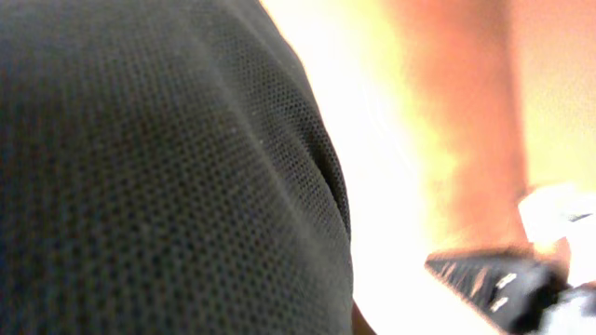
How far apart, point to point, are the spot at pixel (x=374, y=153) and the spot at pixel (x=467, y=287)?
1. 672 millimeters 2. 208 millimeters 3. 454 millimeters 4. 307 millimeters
2. 208 millimeters
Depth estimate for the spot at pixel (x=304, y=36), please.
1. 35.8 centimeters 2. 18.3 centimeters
1. 35.8 centimeters
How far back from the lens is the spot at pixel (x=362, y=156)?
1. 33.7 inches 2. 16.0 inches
2. 16.0 inches
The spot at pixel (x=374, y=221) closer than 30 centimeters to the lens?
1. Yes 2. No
2. No
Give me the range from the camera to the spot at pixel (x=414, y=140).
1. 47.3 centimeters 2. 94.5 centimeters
1. 47.3 centimeters
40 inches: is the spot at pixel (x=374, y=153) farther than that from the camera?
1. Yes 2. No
2. No
